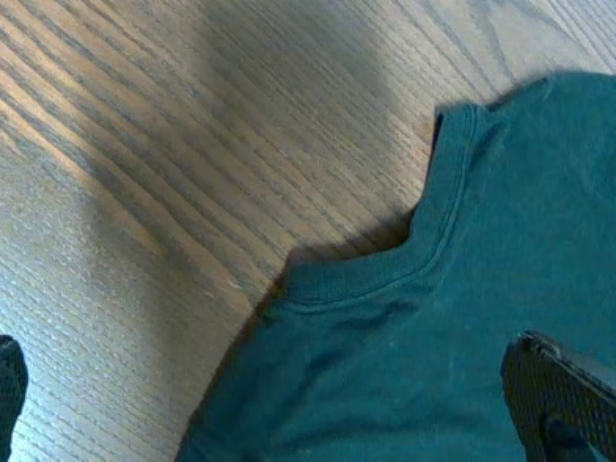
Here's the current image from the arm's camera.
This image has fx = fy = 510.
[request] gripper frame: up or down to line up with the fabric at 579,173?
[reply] Shift down.
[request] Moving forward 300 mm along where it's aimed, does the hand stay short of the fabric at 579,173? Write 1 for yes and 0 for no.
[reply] 0
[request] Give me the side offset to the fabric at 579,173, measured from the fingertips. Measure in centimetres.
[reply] 21.0 cm to the right, roughly.
